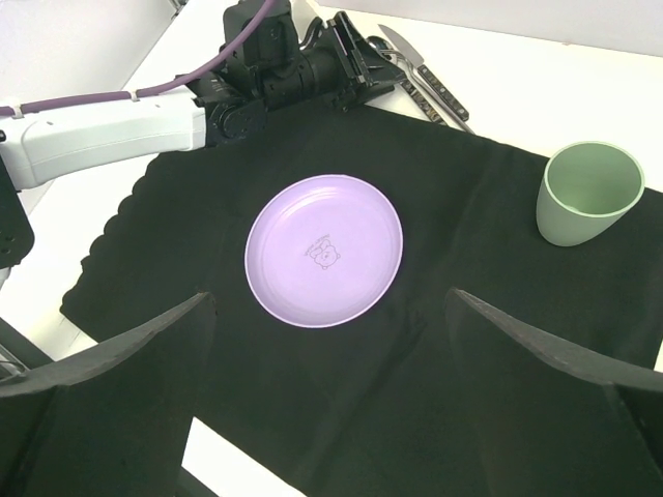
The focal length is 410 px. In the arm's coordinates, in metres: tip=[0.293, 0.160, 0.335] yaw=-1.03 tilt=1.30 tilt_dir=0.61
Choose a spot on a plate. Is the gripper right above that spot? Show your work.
Plate: pixel (323, 253)
Spot straight below the gripper: (406, 385)
Error right in the picture ≈ -0.091 m
Error up in the picture ≈ 0.161 m
Picture right, in the arm's axes = (cos(yaw), sin(yaw)) = (cos(-1.03), sin(-1.03)) = (0.515, -0.857)
Picture up, in the arm's axes = (-sin(yaw), cos(yaw)) = (0.857, 0.515)
Move = error right × picture right + error up × picture up = -0.091 × (0.515, -0.857) + 0.161 × (0.857, 0.515) = (0.091, 0.161) m
Goal = tip + move = (0.293, 0.160) + (0.091, 0.161) = (0.384, 0.321) m
Distance to move = √(0.091² + 0.161²) = 0.185 m
Lined up (within 0.02 m)? 0.185 ≥ 0.02, so no
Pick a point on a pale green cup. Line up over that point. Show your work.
Pale green cup: pixel (593, 183)
Spot straight below the gripper: (406, 385)
Error right in the picture ≈ 0.208 m
Error up in the picture ≈ 0.185 m
Picture right, in the arm's axes = (cos(yaw), sin(yaw)) = (cos(-1.03), sin(-1.03)) = (0.515, -0.857)
Picture up, in the arm's axes = (-sin(yaw), cos(yaw)) = (0.857, 0.515)
Move = error right × picture right + error up × picture up = 0.208 × (0.515, -0.857) + 0.185 × (0.857, 0.515) = (0.266, -0.083) m
Goal = tip + move = (0.293, 0.160) + (0.266, -0.083) = (0.559, 0.077) m
Distance to move = √(0.266² + (-0.083)²) = 0.279 m
Lined up already (within 0.02 m)? 0.279 ≥ 0.02, so no
